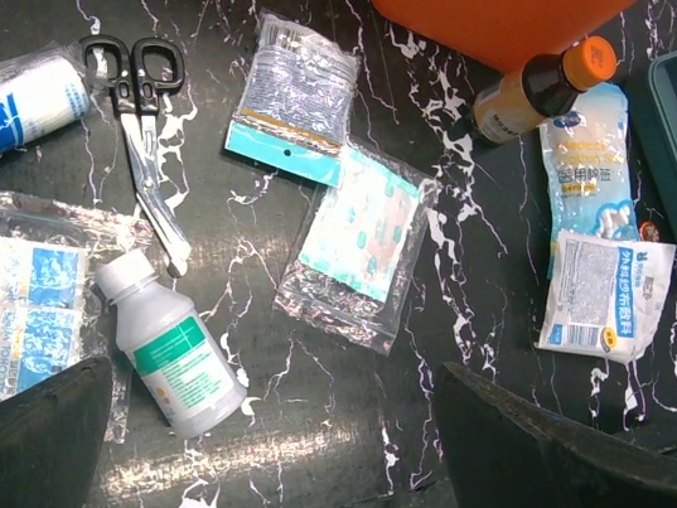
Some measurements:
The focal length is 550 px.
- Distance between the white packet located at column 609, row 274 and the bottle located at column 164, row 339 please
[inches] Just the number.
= 13.6
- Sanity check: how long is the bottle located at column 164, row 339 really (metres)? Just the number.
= 0.099
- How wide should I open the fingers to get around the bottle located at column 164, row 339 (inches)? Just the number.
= 1.6
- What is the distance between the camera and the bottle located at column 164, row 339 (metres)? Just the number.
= 0.275
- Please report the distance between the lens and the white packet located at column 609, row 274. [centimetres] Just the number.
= 41.7
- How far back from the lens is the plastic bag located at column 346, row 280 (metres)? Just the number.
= 0.363
